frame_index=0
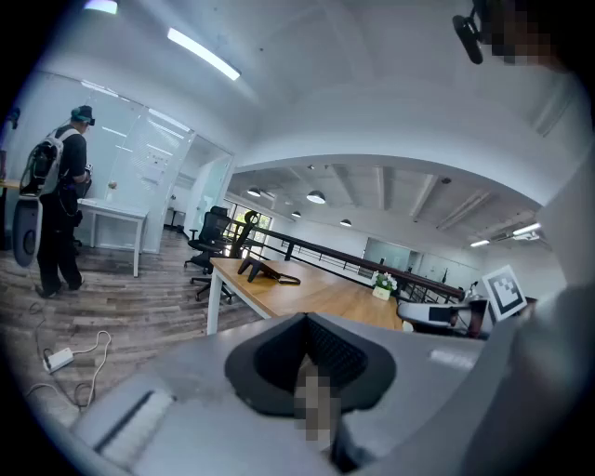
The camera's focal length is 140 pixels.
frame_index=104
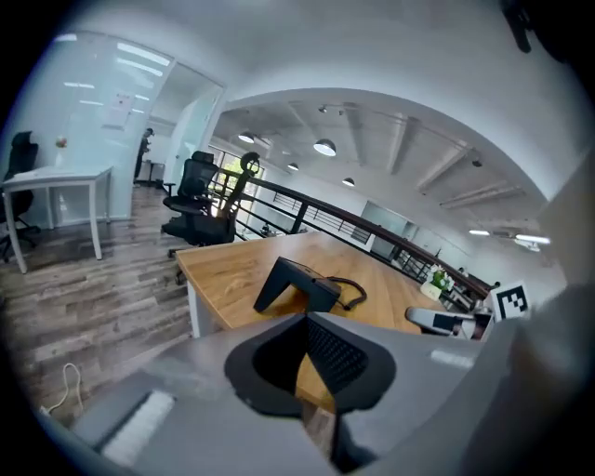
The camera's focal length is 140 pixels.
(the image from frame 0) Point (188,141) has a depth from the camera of 1.82m.
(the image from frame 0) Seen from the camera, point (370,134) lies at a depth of 1.35m.
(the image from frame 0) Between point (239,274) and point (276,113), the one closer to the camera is point (239,274).
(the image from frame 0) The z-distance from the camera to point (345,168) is 4.03m.
